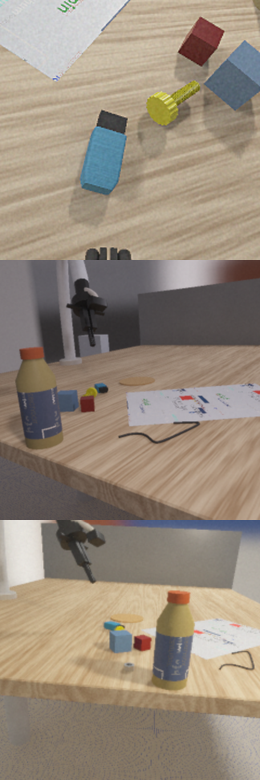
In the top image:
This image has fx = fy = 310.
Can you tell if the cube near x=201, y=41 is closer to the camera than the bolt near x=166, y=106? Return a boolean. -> false
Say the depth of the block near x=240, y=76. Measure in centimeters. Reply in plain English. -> From the viewpoint of this photo, the block near x=240, y=76 is 24.7cm away.
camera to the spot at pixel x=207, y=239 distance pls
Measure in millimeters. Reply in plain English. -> Measured from the camera, the spot at pixel x=207, y=239 is 212mm away.
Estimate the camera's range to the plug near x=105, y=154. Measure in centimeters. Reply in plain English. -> In this image, the depth of the plug near x=105, y=154 is roughly 19.5cm.
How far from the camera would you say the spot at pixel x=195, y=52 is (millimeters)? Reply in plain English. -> The distance between the lens and the spot at pixel x=195, y=52 is 272mm.
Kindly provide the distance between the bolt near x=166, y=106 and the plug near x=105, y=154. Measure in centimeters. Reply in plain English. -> From the bolt near x=166, y=106 to the plug near x=105, y=154 it is 5.7cm.
